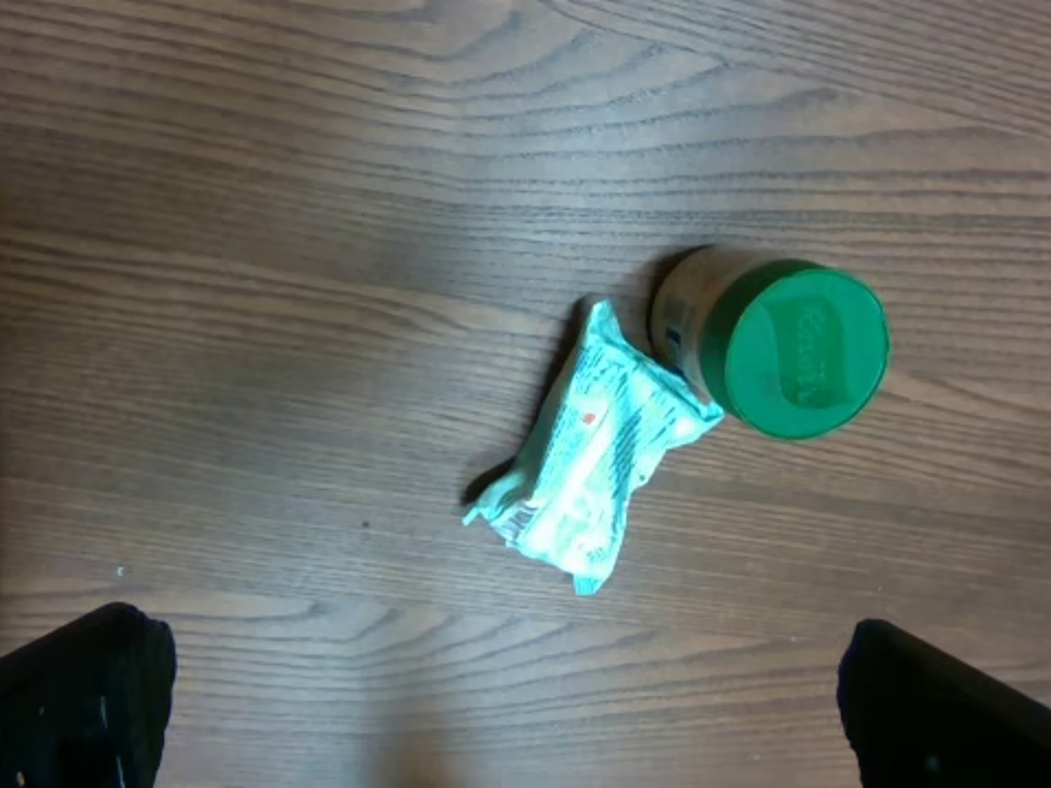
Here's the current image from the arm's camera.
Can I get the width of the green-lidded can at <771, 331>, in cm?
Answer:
6.0 cm
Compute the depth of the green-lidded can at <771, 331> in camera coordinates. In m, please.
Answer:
0.254 m
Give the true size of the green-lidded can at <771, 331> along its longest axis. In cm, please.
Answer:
9.5 cm
